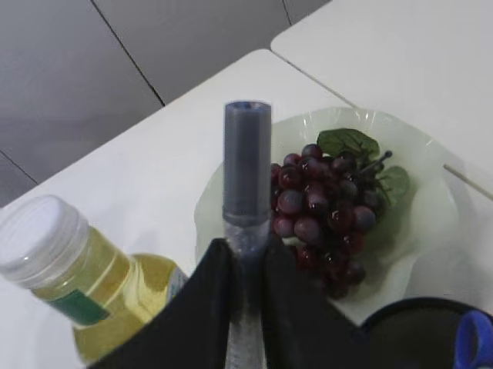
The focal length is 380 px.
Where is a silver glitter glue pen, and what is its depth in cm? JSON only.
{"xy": [247, 118], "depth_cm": 9.3}
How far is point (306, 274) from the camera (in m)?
0.28
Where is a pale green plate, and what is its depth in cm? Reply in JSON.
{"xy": [418, 226], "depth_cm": 29.9}
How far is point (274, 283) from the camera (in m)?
0.09
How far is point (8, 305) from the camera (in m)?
0.47
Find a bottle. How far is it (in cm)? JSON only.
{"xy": [110, 291], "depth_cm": 19.2}
